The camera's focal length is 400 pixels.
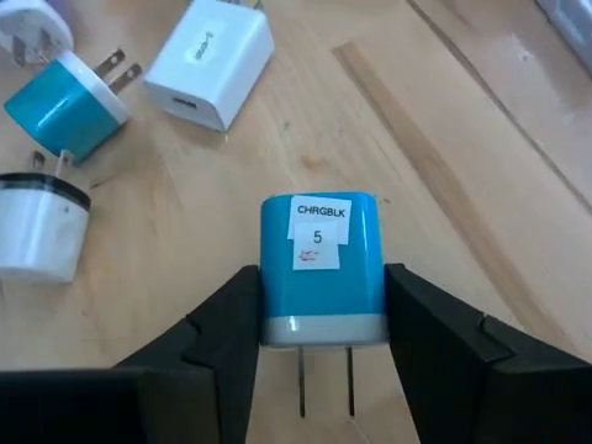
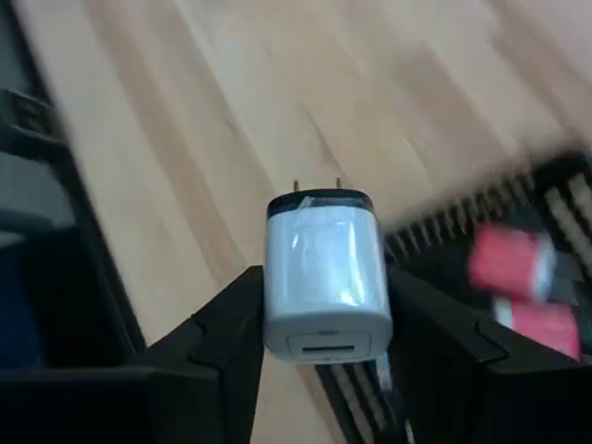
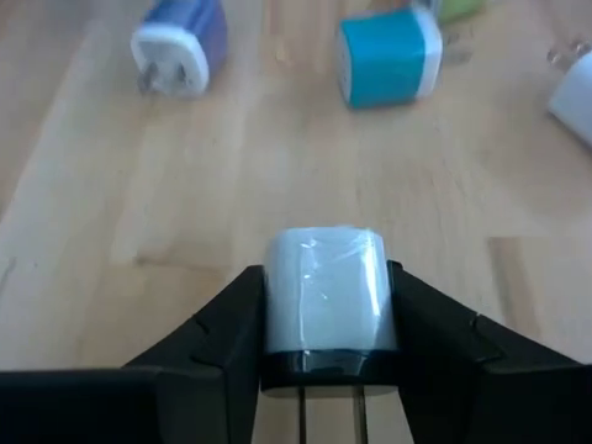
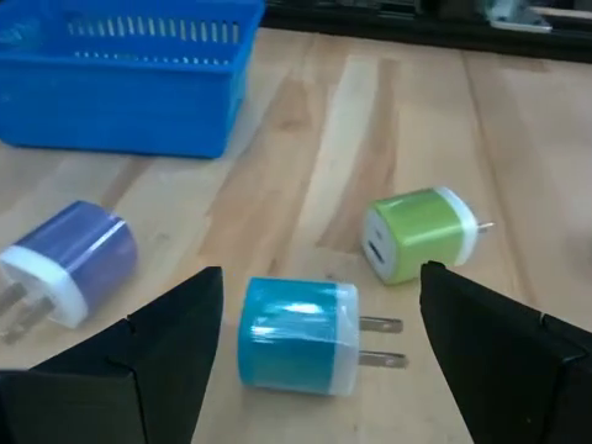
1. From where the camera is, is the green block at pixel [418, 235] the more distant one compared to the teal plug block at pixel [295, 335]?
yes
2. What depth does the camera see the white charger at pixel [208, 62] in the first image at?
around 16 cm
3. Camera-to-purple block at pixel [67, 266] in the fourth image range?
around 13 cm
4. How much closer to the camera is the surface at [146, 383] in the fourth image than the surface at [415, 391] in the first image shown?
2 cm
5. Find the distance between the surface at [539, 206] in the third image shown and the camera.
around 15 cm
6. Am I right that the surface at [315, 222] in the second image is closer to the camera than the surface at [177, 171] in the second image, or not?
yes
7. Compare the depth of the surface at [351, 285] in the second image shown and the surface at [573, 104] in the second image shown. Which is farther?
the surface at [573, 104] in the second image shown
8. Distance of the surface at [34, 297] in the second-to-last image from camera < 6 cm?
no
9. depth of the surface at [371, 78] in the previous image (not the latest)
around 15 cm
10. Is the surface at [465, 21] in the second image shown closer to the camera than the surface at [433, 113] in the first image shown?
no
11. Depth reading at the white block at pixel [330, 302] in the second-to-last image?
around 8 cm
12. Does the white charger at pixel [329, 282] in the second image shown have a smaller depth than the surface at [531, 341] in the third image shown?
no
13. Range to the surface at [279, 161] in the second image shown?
around 28 cm
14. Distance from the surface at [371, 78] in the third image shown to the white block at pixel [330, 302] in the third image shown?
around 10 cm
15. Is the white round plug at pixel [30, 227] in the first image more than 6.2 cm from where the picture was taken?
yes
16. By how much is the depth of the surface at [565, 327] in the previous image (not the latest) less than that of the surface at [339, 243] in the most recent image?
6 cm
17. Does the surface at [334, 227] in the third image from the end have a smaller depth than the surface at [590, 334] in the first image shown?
yes
